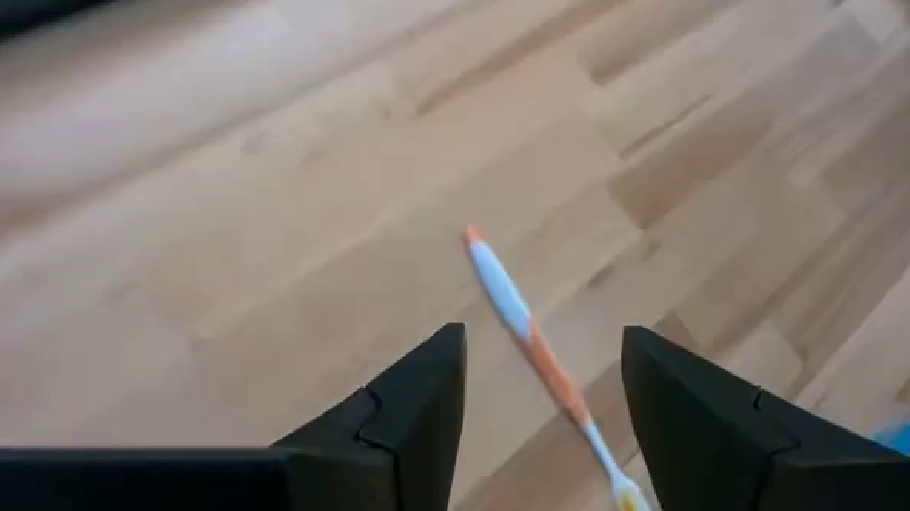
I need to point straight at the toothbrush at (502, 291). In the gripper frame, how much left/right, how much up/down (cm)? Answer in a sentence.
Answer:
In the gripper's own frame, pointing the fingers straight at the toothbrush at (502, 291) calls for a shift of 0.6 centimeters to the left and 5.4 centimeters down.
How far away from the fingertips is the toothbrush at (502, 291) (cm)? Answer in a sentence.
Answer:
The Euclidean distance from the gripper fingertips to the toothbrush at (502, 291) is 16.9 centimeters.
